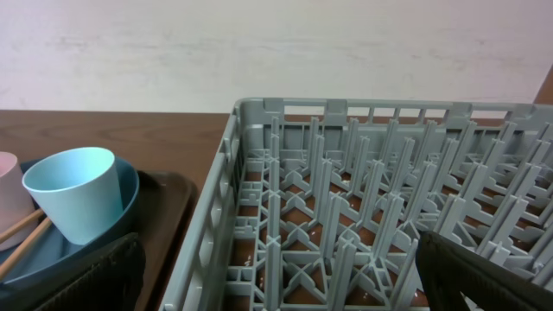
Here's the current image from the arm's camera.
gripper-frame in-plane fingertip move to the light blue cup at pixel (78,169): 8 inches left, then 3 inches down
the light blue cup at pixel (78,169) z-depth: 12 inches
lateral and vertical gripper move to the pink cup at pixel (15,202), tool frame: 10 inches left, then 3 inches down
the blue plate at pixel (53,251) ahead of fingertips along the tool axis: 6 inches
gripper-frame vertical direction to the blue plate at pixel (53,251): Down
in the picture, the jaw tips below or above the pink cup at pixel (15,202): Below
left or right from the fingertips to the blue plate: Left
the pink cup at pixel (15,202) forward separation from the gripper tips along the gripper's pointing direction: 6 inches
